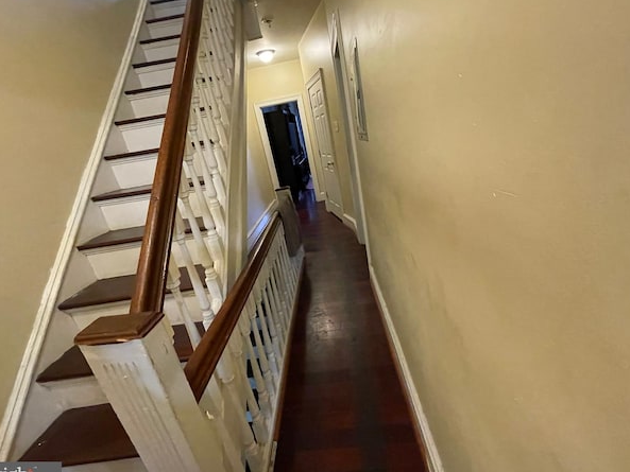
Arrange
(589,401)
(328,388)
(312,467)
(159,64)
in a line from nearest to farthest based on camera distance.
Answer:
(589,401), (312,467), (328,388), (159,64)

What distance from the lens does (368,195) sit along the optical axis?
2.35 metres

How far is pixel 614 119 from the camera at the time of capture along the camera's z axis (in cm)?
27

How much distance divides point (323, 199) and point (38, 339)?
17.4 ft

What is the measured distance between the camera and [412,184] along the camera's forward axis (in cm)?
100

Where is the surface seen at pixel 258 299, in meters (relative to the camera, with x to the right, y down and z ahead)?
(-0.29, 0.33, 1.68)

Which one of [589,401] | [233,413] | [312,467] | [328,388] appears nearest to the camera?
[589,401]

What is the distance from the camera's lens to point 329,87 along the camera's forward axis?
3.91 metres

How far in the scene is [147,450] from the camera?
779 millimetres

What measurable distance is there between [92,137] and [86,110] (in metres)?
0.15

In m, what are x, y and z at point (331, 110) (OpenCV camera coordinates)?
(0.22, -1.59, 4.08)

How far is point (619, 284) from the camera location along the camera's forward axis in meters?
0.29

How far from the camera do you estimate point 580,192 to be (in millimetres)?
326

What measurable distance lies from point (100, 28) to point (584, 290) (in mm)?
2763

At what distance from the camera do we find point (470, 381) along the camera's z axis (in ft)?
2.47

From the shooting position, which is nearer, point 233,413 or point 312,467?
point 233,413

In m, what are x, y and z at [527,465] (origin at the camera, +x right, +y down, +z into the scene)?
(0.35, 0.38, 0.54)

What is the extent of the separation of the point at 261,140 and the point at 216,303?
17.1ft

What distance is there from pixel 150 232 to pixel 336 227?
3902 millimetres

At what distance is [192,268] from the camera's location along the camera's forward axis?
111 cm

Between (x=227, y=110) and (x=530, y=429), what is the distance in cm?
201

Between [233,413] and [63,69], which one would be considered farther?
[63,69]

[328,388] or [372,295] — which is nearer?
[328,388]
